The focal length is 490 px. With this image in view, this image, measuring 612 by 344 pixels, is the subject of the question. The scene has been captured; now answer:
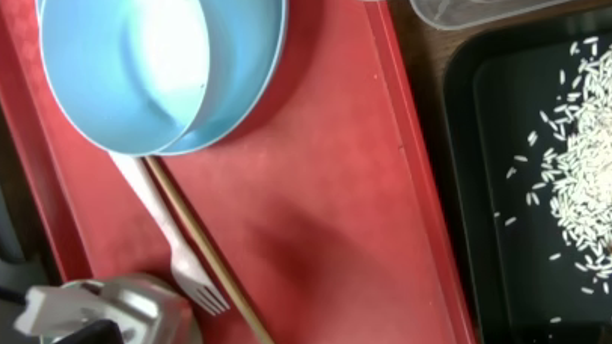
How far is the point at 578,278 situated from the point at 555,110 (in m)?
0.089

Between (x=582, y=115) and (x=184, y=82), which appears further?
(x=184, y=82)

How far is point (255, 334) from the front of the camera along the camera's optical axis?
336 mm

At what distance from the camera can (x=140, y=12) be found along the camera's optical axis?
12.81 inches

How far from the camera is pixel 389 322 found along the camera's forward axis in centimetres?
29.6

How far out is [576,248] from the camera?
24.0cm

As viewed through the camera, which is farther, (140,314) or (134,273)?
(134,273)

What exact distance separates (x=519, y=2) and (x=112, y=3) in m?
0.243

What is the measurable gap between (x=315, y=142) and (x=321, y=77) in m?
0.039

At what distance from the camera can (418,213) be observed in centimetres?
27.4

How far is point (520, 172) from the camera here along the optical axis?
24.6 cm

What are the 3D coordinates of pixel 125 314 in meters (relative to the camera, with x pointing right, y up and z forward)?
(-0.109, -0.087, 0.311)

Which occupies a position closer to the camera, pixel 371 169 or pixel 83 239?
pixel 371 169

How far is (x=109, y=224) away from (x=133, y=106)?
102 mm

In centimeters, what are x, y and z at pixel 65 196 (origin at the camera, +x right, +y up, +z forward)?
(-18.3, -1.9, 39.6)

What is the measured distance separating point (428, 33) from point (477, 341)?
0.170m

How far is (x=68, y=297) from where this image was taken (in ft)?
1.026

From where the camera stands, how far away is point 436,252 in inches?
10.72

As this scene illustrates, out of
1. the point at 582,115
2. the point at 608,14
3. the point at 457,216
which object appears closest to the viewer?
the point at 608,14

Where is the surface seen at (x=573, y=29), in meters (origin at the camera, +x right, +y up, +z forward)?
(0.124, 0.066, 0.213)

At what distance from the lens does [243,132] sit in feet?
1.032

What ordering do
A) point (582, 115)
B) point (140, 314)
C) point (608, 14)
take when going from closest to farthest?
1. point (608, 14)
2. point (582, 115)
3. point (140, 314)

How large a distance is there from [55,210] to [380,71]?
10.94 inches
